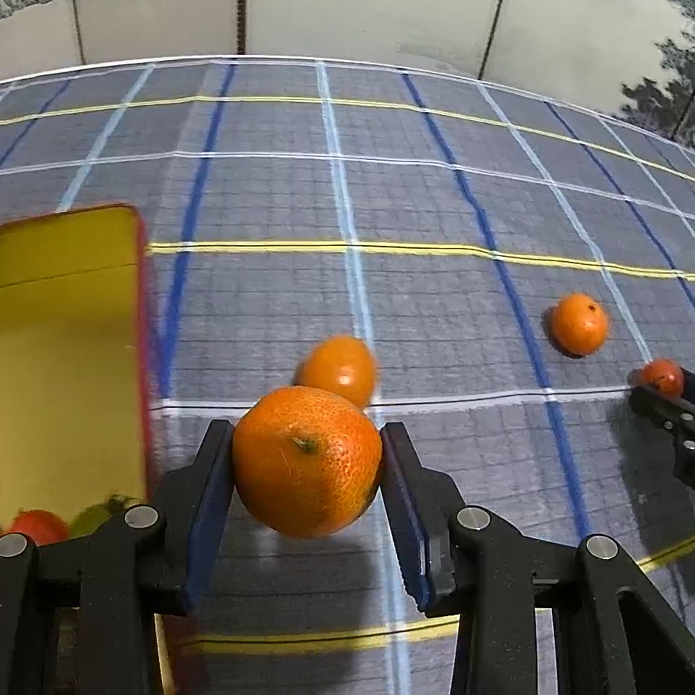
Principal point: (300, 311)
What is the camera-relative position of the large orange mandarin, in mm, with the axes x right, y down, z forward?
(1, 33, 98)

